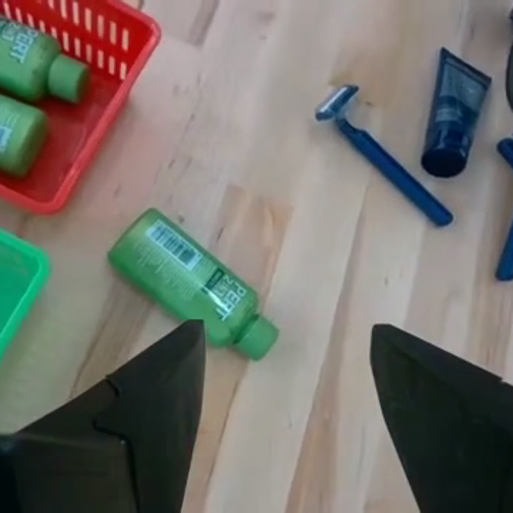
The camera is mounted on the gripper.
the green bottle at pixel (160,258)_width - 3.6cm
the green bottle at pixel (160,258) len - 9.6cm
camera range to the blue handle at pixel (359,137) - 29.9cm
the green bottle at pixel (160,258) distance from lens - 23.6cm
